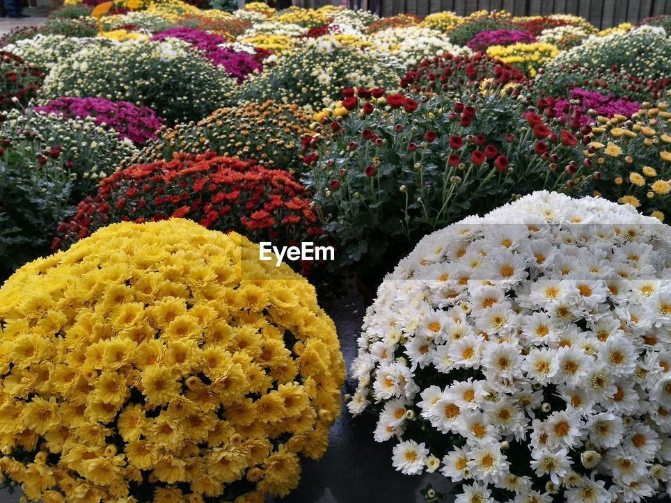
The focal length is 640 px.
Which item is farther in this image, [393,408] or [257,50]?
[257,50]

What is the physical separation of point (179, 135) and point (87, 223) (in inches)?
60.1

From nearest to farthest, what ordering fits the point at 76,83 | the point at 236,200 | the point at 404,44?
the point at 236,200, the point at 76,83, the point at 404,44

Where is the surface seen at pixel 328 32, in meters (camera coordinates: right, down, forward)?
(-0.12, -3.77, 11.04)

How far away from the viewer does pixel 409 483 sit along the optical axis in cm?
239

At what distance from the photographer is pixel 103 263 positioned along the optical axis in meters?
2.17

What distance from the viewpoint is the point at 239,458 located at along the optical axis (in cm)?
188

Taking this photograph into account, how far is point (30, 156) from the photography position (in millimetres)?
3563

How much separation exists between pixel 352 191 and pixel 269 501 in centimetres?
139

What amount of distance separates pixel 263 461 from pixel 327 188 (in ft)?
4.85

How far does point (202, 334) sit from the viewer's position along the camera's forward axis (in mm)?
1965

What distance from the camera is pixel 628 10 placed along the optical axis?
1628 centimetres

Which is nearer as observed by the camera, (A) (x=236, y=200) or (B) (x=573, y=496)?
(B) (x=573, y=496)

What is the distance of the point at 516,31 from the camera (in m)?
11.3

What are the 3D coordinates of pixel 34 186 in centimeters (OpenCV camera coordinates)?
(-148, -32, 324)

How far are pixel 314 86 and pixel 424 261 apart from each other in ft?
14.3

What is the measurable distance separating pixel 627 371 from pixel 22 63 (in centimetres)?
690

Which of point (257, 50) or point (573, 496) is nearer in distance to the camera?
point (573, 496)

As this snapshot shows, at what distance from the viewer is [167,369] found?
1.84 m

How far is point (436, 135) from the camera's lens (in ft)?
9.96

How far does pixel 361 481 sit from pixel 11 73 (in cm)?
546

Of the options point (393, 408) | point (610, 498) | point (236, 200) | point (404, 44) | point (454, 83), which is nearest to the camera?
point (610, 498)

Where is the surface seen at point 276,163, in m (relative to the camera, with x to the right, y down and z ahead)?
(-0.37, -0.57, 4.13)
